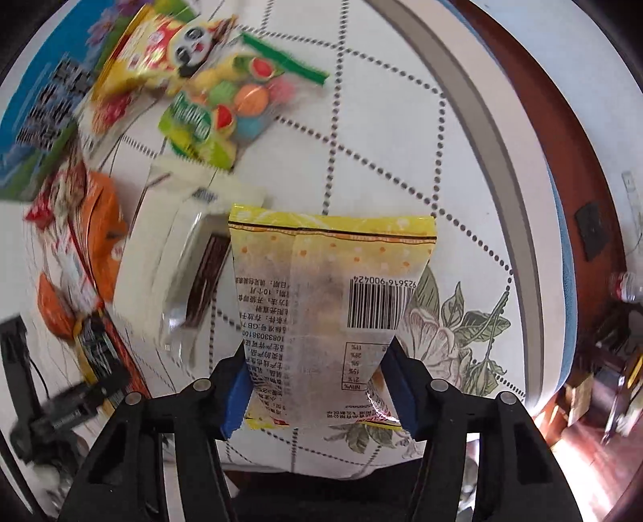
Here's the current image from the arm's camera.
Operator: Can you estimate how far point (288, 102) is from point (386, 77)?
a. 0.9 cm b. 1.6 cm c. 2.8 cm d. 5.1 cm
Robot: d
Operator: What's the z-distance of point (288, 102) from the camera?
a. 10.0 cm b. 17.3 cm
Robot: a
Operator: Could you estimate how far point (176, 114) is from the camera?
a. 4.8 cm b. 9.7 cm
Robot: b
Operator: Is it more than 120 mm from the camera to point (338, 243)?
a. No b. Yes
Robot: a
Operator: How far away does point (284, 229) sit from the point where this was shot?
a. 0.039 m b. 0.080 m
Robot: b
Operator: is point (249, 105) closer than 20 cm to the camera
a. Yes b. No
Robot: a
